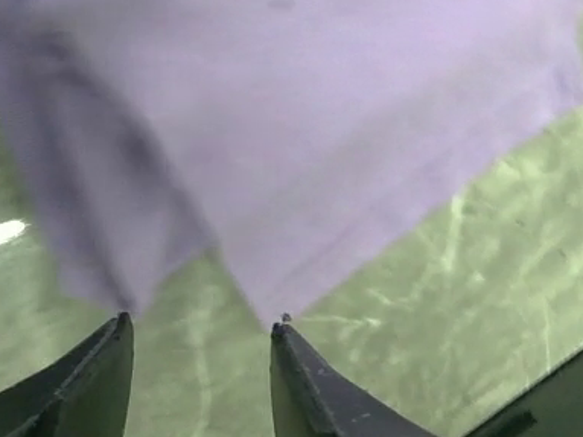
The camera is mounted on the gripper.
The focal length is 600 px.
**Find: distance between gripper tips and the lavender fabric at (265, 78). Use a full sentence.**
From the fingertips, the distance to the lavender fabric at (265, 78) comes to 112 mm.

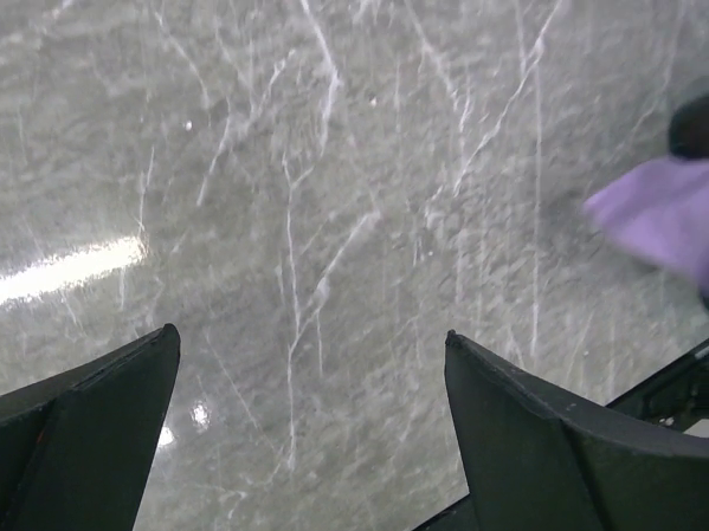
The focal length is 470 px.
**Find: distance between gripper tips and the lavender cloth at (652, 213). Use a full sentence.**
From the fingertips, the distance to the lavender cloth at (652, 213) comes to 346 mm.

